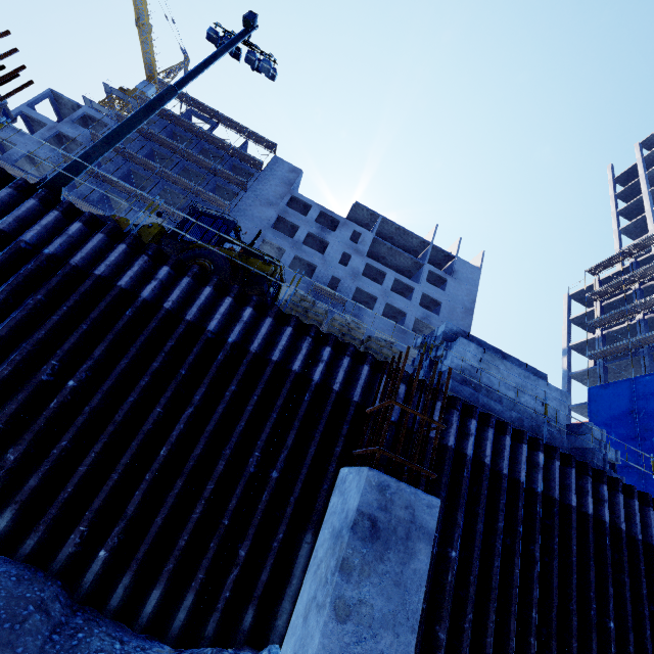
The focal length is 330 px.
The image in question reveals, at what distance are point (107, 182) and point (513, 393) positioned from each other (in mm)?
40336

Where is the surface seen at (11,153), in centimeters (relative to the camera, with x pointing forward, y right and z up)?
(3216, -3100, 1703)

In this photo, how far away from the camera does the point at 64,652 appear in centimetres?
396

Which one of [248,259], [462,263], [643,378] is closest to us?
[248,259]

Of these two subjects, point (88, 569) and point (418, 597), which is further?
point (88, 569)

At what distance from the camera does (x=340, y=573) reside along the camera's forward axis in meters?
2.05

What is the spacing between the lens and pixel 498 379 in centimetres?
959

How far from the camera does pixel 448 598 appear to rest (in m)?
6.26

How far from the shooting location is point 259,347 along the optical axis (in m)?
7.13

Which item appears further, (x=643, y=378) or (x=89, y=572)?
(x=643, y=378)

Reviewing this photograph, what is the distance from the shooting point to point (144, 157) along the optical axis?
3447 centimetres

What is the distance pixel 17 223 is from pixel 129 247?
6.81 feet

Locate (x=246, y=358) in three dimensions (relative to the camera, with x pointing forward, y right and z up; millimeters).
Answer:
(6918, -1697, -659)

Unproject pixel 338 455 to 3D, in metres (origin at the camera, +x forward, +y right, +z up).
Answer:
(6.70, 0.24, -2.63)

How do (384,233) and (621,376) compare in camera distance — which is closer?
(621,376)

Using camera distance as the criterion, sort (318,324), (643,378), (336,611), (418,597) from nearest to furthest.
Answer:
(336,611)
(418,597)
(318,324)
(643,378)

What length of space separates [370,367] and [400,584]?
572cm

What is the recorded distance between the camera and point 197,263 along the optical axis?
9.96 m

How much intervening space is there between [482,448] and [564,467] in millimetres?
2500

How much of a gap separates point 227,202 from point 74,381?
3350cm

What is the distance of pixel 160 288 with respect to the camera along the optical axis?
7051 millimetres

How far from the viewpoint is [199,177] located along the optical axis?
39.3 metres

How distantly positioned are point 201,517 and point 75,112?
4814cm
